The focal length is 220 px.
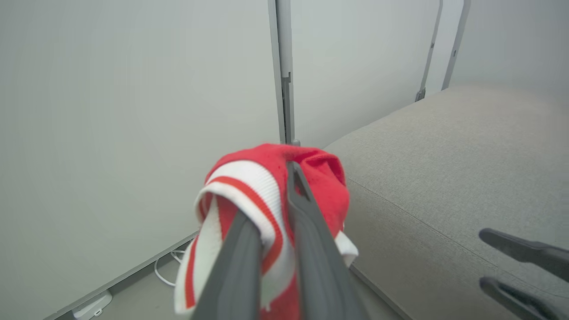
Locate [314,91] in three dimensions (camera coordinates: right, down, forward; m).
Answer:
(0.112, -0.231, 0.809)

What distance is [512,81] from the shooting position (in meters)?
0.980

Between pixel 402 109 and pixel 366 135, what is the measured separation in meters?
0.288

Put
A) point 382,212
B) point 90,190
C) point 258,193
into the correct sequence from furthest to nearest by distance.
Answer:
point 90,190
point 382,212
point 258,193

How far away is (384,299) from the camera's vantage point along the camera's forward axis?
1.653 feet

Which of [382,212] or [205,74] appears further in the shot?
[205,74]

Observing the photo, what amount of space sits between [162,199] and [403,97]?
52.06 inches

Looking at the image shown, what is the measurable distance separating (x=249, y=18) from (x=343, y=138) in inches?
16.39

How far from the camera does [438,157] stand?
464mm

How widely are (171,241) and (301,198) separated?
0.733 metres

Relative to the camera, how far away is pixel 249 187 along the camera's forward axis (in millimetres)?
79

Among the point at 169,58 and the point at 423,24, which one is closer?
the point at 169,58

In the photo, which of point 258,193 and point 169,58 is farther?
point 169,58

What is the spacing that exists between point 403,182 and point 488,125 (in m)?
0.351

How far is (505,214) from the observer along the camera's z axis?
1.089ft

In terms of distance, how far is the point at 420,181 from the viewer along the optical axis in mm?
419

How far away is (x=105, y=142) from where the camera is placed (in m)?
0.468

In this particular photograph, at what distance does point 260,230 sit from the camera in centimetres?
7.1

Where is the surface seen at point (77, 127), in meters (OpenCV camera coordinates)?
(-0.422, -0.053, 0.427)

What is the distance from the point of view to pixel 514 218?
32.3 centimetres

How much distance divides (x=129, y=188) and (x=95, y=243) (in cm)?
16.6

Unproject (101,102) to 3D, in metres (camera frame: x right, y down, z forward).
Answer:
(-0.380, -0.104, 0.438)

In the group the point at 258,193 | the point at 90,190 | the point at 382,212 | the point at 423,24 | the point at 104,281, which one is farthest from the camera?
the point at 423,24
